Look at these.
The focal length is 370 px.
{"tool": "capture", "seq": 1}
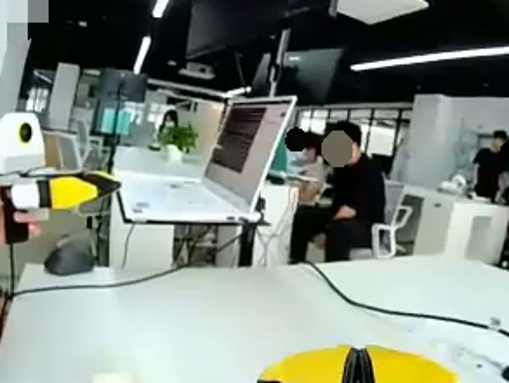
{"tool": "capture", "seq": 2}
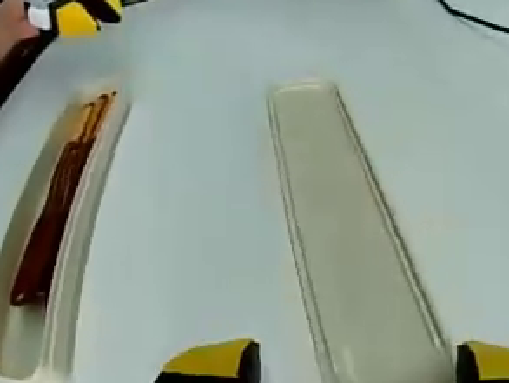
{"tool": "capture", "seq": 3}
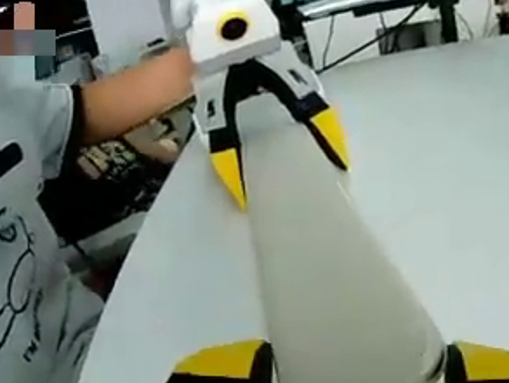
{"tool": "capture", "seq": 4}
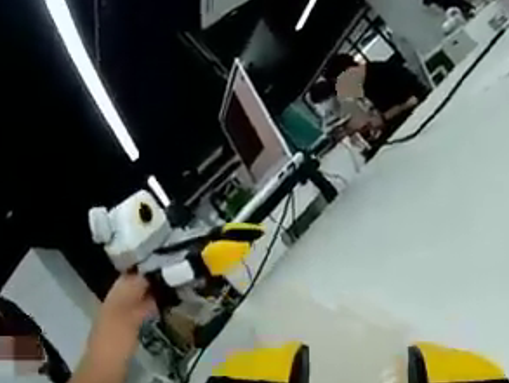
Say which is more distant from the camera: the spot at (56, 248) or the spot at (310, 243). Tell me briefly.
The spot at (56, 248) is further.
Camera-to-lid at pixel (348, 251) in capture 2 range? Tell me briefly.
Maybe 0.18 meters.
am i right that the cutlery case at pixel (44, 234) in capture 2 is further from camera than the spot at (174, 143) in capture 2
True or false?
False
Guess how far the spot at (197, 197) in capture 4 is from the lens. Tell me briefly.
Its depth is about 5.55 meters.
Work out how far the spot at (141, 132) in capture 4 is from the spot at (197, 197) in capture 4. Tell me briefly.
Around 1.33 meters, point to point.
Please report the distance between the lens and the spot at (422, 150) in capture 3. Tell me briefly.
It's 0.26 meters away.
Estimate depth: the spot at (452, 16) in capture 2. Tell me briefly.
The spot at (452, 16) in capture 2 sits about 0.39 meters away.
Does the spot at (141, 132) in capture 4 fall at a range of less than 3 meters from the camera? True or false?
False
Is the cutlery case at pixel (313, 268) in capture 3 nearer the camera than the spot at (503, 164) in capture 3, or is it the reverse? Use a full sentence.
The cutlery case at pixel (313, 268) in capture 3 is in front.
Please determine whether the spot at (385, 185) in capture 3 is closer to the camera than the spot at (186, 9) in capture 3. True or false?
True
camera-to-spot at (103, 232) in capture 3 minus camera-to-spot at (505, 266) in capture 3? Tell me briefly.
It's 0.39 meters farther away.
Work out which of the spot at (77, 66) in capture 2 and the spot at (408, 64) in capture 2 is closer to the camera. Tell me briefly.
The spot at (408, 64) in capture 2.
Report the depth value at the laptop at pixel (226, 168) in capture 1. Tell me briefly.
0.88 meters.
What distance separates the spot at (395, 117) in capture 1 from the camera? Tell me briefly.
I'd say 5.17 meters.
